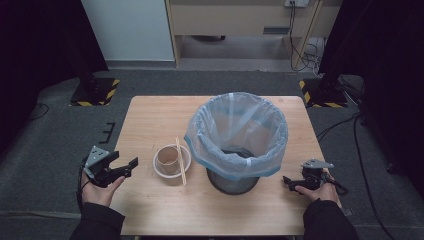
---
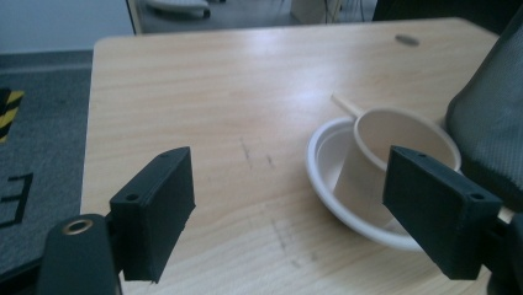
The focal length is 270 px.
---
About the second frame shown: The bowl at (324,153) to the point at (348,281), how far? ~11.0 centimetres
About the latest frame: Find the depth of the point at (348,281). That's 20.5 centimetres.
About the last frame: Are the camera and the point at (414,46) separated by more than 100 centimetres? no
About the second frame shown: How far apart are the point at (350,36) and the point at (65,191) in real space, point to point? I get 97.7 centimetres.
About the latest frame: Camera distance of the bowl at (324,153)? 25.4 centimetres, roughly.
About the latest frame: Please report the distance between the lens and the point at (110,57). The point at (110,57) sits about 37.6 centimetres away.
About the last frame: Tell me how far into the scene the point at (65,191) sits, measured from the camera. Roughly 88.5 centimetres.
